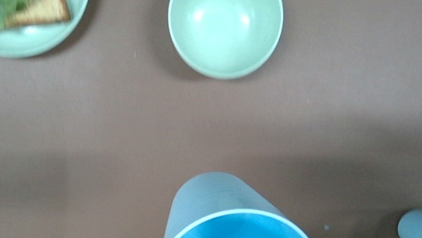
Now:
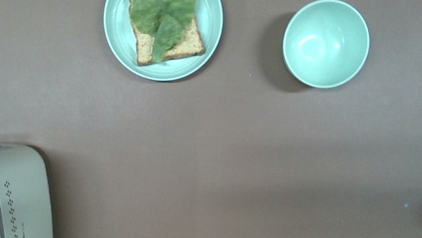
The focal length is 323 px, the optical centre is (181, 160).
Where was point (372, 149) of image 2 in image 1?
[289, 158]
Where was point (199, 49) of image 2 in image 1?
[61, 14]
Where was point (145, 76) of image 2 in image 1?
out of view
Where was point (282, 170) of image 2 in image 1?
[176, 180]
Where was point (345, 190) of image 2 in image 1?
hidden
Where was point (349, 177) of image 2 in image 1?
[260, 192]
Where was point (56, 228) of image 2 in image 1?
out of view
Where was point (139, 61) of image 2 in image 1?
out of view
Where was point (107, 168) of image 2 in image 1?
out of view
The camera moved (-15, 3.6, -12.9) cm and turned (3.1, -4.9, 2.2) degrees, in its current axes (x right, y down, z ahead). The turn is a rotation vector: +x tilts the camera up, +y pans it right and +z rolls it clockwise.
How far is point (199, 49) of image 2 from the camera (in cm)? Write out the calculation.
Same point in image 1: (61, 14)
Lens distortion: small
With the camera's turn undone = (61, 14) rotated by (-3.1, 4.9, -2.2) degrees = (89, 42)
Shift in x = 89 - 199 = -110 px
Pixels from centre = 89 - 181 = -92 px
Depth = (focal length · move right - pixels from centre · move ahead) / shift = (323 · (-15) - (-92) · (-12.9)) / (-110) = (-4845 - 1186.8) / (-110) = -6031.8 / (-110) = 54.8 cm
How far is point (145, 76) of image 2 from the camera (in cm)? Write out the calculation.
Same point in image 1: out of view, so can't triangulate
Depth ≈ 55.1 cm
